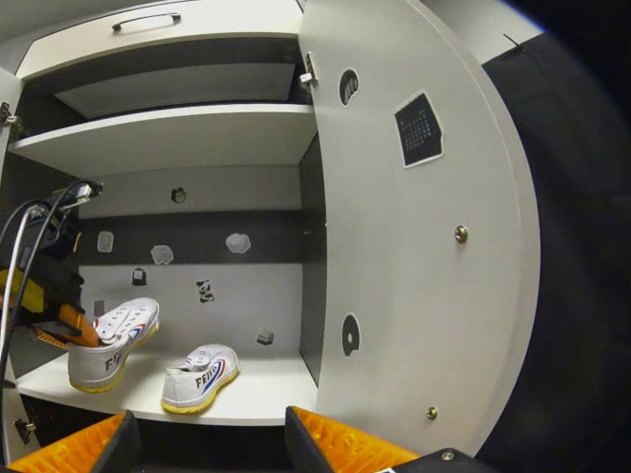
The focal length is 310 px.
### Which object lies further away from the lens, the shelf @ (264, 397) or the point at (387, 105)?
shelf @ (264, 397)

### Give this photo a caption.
A robot gripper handles one of two white sneakers inside an open cabinet.

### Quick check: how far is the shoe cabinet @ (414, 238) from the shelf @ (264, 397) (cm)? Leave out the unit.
36.1

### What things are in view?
An open cabinet with shelves and stickers, a pair of white sneakers, a drawer with a handle, some cables, and orange-and-black gripper fingers.

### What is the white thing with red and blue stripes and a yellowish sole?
It is a sneaker, one of a pair.

